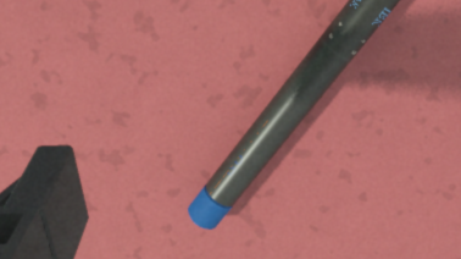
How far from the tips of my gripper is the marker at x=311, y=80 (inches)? The fingertips are 2 in from the marker at x=311, y=80.
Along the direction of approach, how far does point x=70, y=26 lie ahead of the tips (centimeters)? Still 7 cm.
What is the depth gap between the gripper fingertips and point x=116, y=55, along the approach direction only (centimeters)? Still 7 cm.
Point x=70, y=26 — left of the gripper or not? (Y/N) Y
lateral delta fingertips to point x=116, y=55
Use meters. Just about 0.05 m to the left.
